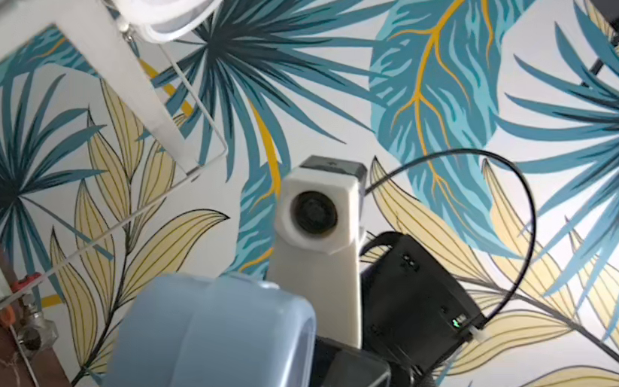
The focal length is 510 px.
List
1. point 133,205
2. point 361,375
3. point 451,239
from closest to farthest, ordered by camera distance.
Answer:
point 361,375
point 133,205
point 451,239

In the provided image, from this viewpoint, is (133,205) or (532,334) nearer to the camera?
(133,205)

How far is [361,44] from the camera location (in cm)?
84.2

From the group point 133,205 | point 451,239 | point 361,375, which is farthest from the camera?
point 451,239

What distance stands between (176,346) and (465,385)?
0.798m

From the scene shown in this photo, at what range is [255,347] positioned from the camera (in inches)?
4.36

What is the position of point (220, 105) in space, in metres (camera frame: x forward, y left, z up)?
(0.814, 0.144, 0.133)

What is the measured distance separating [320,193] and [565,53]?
750mm

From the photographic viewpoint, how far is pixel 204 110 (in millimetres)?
811

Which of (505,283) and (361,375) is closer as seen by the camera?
(361,375)

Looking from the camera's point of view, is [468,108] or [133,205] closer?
[133,205]

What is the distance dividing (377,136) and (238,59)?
0.243 metres

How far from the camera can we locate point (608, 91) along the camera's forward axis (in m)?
0.881

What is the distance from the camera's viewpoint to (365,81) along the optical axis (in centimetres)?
83.9

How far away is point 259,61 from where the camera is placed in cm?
82.5

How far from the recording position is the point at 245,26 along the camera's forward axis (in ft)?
2.710

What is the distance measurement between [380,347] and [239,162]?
541 millimetres

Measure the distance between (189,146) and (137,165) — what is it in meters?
0.092

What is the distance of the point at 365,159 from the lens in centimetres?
83.3

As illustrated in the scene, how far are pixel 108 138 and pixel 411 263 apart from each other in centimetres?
61.9

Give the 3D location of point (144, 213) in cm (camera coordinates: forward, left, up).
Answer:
(79.0, 26.6, -3.2)

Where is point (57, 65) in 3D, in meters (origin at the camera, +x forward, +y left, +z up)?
(0.784, 0.425, 0.207)

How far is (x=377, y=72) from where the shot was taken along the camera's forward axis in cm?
84.2
